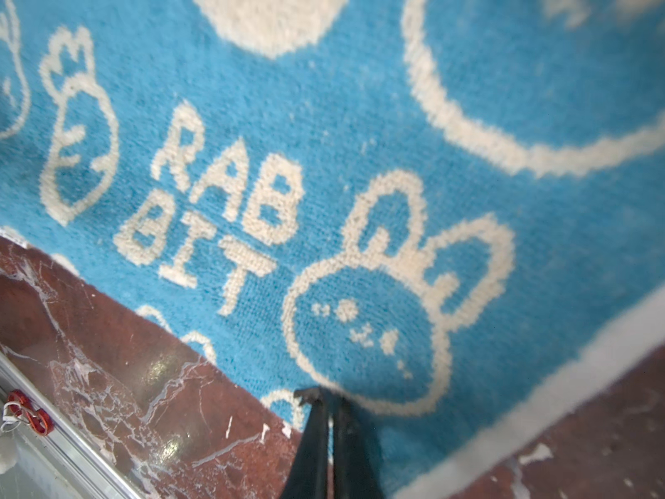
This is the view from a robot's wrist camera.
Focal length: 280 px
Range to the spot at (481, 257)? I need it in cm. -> Depth: 6.3 cm.
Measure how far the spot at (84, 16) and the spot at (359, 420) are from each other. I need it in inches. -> The distance is about 5.5 in.
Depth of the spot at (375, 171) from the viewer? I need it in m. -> That's 0.064 m.
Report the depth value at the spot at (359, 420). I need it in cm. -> 8.6 cm or so.
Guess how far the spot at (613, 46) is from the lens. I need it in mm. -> About 51 mm.
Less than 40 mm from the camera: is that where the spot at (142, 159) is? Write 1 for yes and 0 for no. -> 0
